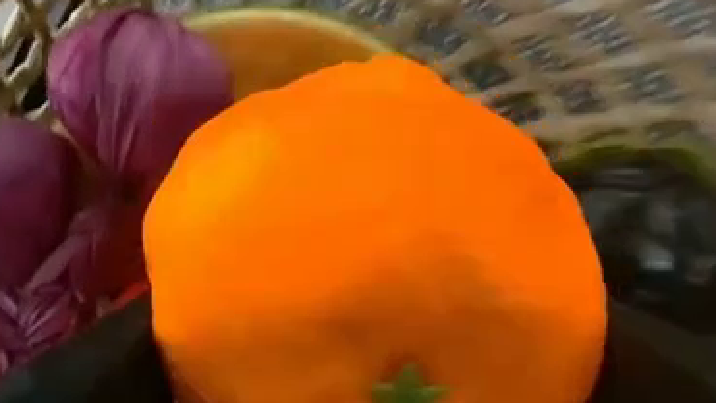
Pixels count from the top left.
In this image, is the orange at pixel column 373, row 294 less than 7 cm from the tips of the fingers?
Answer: yes
